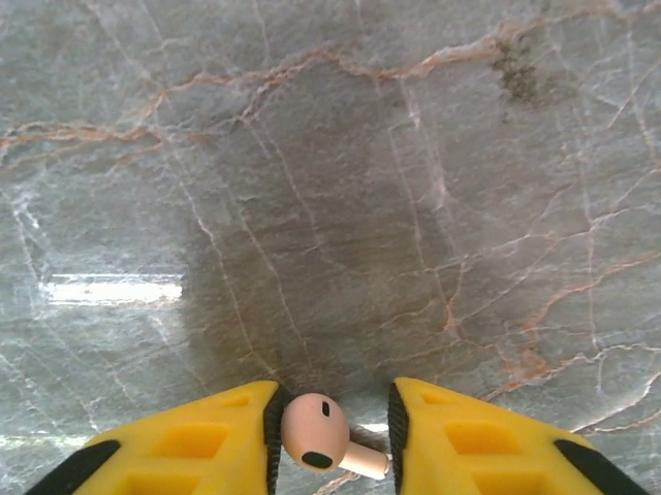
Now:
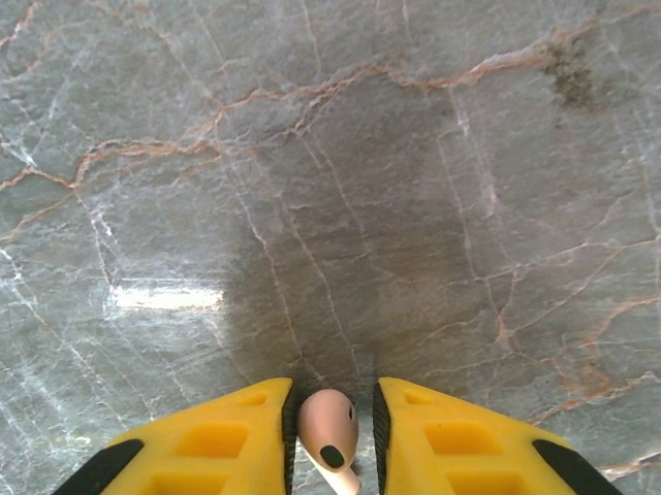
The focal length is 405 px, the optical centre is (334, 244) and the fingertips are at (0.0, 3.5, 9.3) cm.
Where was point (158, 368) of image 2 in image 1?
[97, 369]
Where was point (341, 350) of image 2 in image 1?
[292, 343]
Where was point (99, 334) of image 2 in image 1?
[28, 335]
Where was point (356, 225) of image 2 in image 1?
[307, 217]
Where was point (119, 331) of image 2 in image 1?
[51, 331]
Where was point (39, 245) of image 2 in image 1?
out of view
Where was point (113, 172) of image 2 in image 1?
[37, 158]
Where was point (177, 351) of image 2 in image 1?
[118, 350]
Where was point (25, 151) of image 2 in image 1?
out of view
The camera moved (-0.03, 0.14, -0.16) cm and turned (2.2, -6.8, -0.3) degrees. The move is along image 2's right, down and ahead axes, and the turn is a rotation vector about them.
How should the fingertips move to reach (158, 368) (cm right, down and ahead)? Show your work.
Match in image 1: (97, 369)
Lens distortion: small
With the camera's turn undone = (97, 369) rotated by (-2.2, 6.8, 0.3) degrees = (155, 377)
Shift in y = 377 − 368 = 9 px, too small to triangulate
Estimated depth ≈ 9.3 cm
Right of the camera = (x − centre x) × depth / focal length = (158 − 334) × 9.3 / 405 = -4.0 cm
Down from the camera = (y − centre y) × depth / focal length = (368 − 244) × 9.3 / 405 = 2.8 cm
From the fingertips = (right, down, depth) − fingertips = (-4.0, 2.8, 9.3) − (0.0, 3.5, 9.3) = (-4.0, -0.7, 0.0) cm
If I closed now, would that point be between the fingertips? maybe
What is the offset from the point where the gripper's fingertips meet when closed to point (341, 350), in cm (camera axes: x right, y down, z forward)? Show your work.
Match in image 1: (292, 343)
Lens distortion: small
With the camera's turn undone = (292, 343) rotated by (-2.2, 6.8, 0.3) degrees = (339, 359)
Shift in y = 359 − 350 = 9 px, too small to triangulate
Estimated depth ≈ 8.8 cm
Right of the camera = (x − centre x) × depth / focal length = (341 − 334) × 8.8 / 405 = 0.2 cm
Down from the camera = (y − centre y) × depth / focal length = (350 − 244) × 8.8 / 405 = 2.3 cm
From the fingertips = (right, down, depth) − fingertips = (0.2, 2.3, 8.8) − (0.0, 3.5, 9.3) = (0.2, -1.2, -0.5) cm
If I closed now, would that point be between the fingertips? maybe
